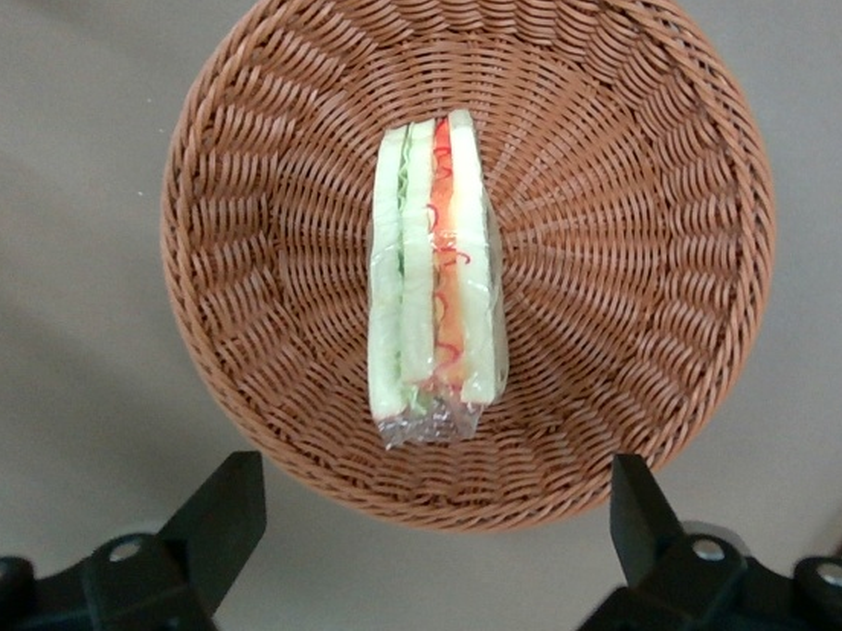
Q1. What's the distance from the claw tips to the sandwich at [437, 281]?
A1. 88 millimeters

Q2. Operator check: the basket at [635, 250] left or right of TCP?
A2. Right

Q3. camera view, up or down, to get the fingers pointed at the basket at [635, 250]
A3. Up

